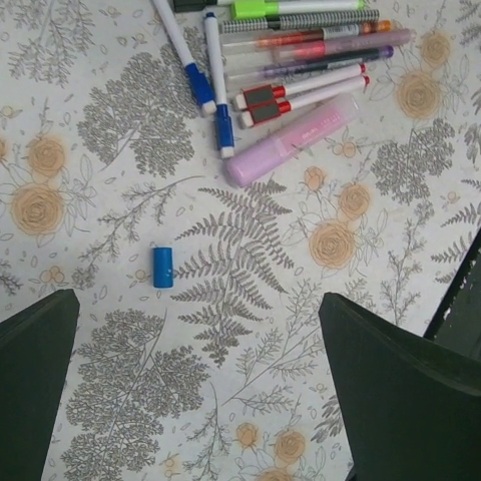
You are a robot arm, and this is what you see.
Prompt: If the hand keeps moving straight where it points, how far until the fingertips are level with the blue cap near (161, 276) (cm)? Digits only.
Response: 11.3

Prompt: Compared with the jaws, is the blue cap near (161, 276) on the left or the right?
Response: left

